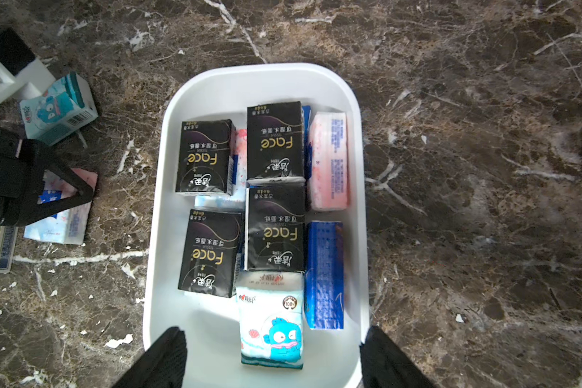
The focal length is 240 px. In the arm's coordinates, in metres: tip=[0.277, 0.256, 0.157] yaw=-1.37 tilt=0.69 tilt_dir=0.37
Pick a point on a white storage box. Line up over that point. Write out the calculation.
White storage box: pixel (221, 383)
Where the gripper would land: (287, 297)
Gap right in the image ≈ -0.050 m
Gap up in the image ≈ -0.061 m
Image right, in the arm's axes = (cos(yaw), sin(yaw)) = (cos(-1.37), sin(-1.37)) = (0.199, -0.980)
Image up, in the arm's axes = (-sin(yaw), cos(yaw)) = (0.980, 0.199)
Move = gap right × image right + gap up × image up = -0.050 × (0.199, -0.980) + (-0.061) × (0.980, 0.199) = (-0.070, 0.037) m
New position = tip + move = (0.277, 0.256) + (-0.070, 0.037) = (0.207, 0.293) m
Distance to move = √((-0.070)² + 0.037²) = 0.079 m
Already lined up (within 0.02 m)? 0.079 ≥ 0.02, so no
